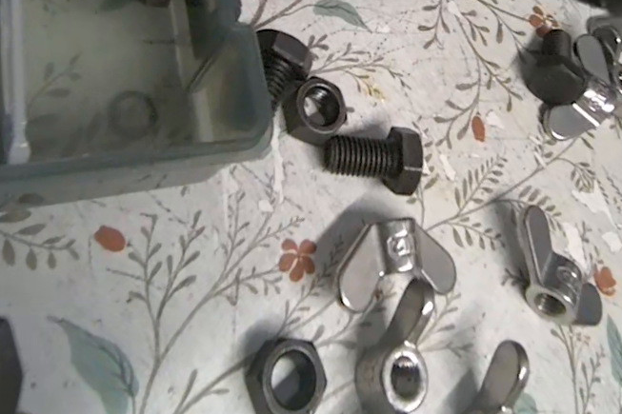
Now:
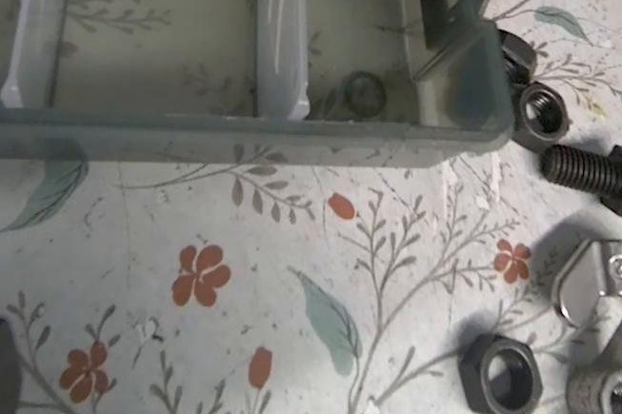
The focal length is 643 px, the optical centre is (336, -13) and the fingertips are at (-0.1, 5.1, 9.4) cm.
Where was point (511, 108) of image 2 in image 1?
[276, 111]
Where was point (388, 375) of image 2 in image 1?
[168, 406]
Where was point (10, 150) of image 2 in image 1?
out of view
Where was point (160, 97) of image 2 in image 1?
out of view
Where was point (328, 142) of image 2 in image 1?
[89, 175]
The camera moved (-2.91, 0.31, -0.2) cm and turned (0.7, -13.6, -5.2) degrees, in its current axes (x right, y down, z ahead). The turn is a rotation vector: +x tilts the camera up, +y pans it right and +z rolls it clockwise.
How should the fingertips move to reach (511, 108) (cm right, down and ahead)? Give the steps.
In image 1: (276, 111)
Lens distortion: small
Corrected for the turn = (276, 111) rotated by (-0.7, 13.6, 5.2) degrees = (418, 121)
Disparity in x = 418 - 511 = -93 px
Pixels from centre = 418 - 336 = 82 px
Depth = (focal length * move right - pixels from centre * move ahead) / disparity = (643 * (-2.91) - 82 * (-0.2)) / (-93) = (-1871.13 - (-16.4)) / (-93) = -1854.73 / (-93) = 19.9 cm
Right of the camera ≈ 5.4 cm
Down from the camera ≈ 3.5 cm
From the fingertips = (right, down, depth) - fingertips = (5.4, 3.5, 19.9) - (-0.1, 5.1, 9.4) = (5.5, -1.6, 10.5) cm
Would closing now pinch that exact spot? no
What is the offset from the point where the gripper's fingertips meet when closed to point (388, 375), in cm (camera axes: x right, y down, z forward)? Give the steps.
In image 1: (168, 406)
Lens distortion: small
Corrected for the turn = (168, 406) rotated by (-0.7, 13.6, 5.2) degrees = (287, 391)
Disparity in x = 287 - 388 = -101 px
Pixels from centre = 287 - 336 = -49 px
Depth = (focal length * move right - pixels from centre * move ahead) / disparity = (643 * (-2.91) - (-49) * (-0.2)) / (-101) = (-1871.13 - 9.8) / (-101) = -1880.93 / (-101) = 18.6 cm
Right of the camera ≈ 1.5 cm
Down from the camera ≈ 10.5 cm
From the fingertips = (right, down, depth) - fingertips = (1.5, 10.5, 18.6) - (-0.1, 5.1, 9.4) = (1.6, 5.4, 9.2) cm
Would closing now pinch that exact spot? no
